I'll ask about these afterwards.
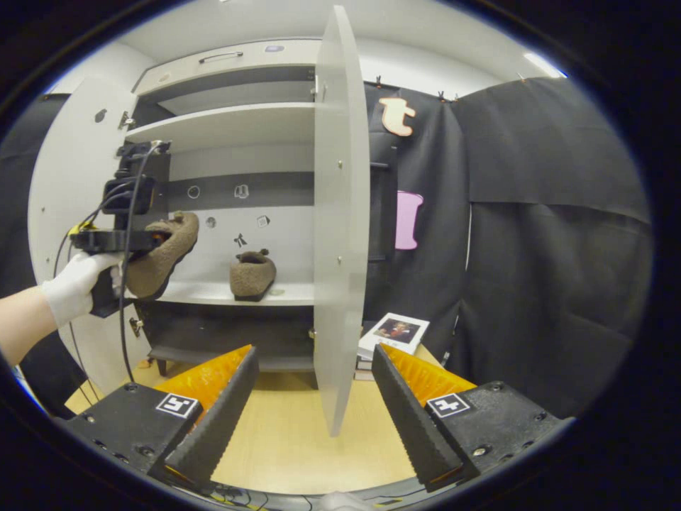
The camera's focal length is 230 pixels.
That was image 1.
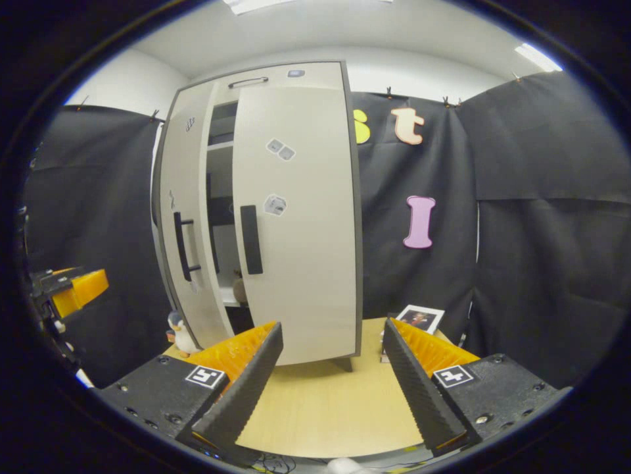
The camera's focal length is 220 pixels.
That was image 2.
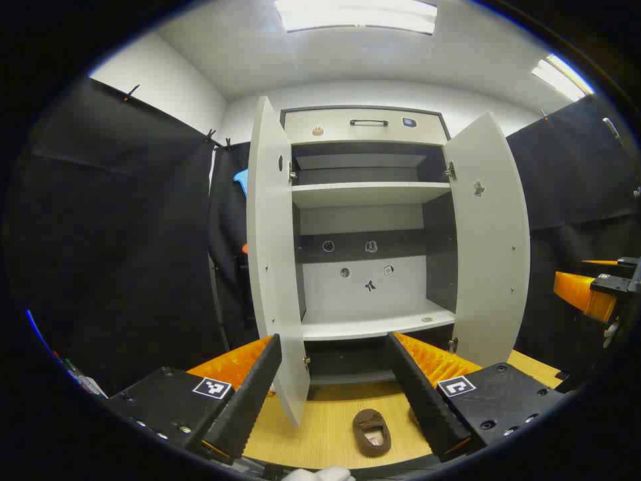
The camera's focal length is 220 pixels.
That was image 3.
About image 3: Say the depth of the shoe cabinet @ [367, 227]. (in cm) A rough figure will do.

76

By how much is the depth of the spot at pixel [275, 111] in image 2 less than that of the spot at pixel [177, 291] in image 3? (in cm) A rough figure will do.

38

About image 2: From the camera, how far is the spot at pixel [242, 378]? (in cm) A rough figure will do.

7

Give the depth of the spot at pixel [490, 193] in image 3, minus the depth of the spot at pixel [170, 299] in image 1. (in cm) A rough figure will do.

-6

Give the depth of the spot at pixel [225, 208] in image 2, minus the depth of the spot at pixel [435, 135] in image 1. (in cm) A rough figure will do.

-24

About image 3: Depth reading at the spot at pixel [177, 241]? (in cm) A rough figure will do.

78

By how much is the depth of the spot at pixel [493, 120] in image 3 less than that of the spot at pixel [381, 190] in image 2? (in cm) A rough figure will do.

74

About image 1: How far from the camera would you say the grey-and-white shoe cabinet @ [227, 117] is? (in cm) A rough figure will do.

37

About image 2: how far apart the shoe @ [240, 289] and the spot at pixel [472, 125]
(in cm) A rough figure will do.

146

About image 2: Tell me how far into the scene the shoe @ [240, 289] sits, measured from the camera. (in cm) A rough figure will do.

47

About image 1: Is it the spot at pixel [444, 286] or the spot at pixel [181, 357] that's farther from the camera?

spot at pixel [444, 286]

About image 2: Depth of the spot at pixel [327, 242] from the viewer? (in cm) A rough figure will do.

45

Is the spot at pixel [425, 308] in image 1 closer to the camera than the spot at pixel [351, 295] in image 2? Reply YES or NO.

NO

